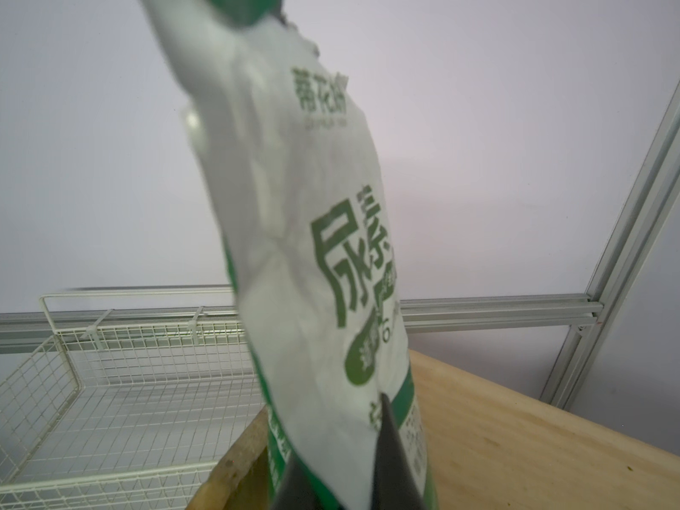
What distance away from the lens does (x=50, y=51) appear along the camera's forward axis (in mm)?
240

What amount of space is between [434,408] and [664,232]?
387mm

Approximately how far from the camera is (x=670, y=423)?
35.2cm

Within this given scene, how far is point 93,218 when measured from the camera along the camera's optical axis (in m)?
0.299

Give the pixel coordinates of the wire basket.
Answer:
[73,397]

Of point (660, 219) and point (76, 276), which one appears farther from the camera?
point (660, 219)

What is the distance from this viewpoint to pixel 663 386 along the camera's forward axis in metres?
0.359

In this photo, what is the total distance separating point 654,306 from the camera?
0.366 metres

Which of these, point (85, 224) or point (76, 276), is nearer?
point (85, 224)

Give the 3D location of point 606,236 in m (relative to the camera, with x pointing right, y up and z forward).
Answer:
(0.367, 0.023, 0.387)

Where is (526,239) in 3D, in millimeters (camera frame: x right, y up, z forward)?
(246, 20, 374)

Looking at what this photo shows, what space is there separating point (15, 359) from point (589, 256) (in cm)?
74.6

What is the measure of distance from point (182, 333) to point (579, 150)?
1.688ft

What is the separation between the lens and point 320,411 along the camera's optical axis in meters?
0.060

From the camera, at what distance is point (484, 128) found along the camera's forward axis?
1.012 ft

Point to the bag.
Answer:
(307, 220)

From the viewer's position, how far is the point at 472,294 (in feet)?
1.324

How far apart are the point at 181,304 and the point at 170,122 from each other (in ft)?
0.634

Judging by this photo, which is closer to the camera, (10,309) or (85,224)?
(85,224)
